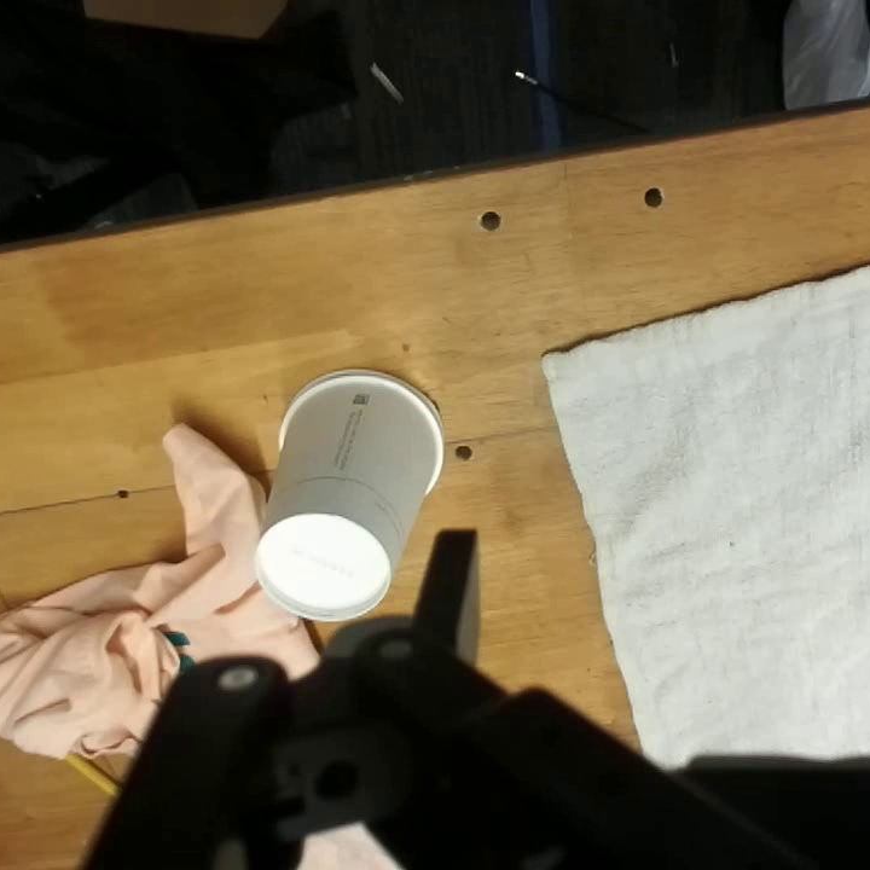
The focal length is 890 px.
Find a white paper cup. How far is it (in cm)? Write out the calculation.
Position in the image: (358, 473)
Opposite edges: (273, 481), (417, 509)
Apparent size = √((417 − 273)² + (509 − 481)²) = 147 px
True size ≈ 6.8 cm
Depth = focal length × true size ÷ apparent size = 890 × 6.8 ÷ 147 = 41.2 cm
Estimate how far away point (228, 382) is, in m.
0.48
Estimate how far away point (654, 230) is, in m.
0.44
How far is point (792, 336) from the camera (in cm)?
46.6
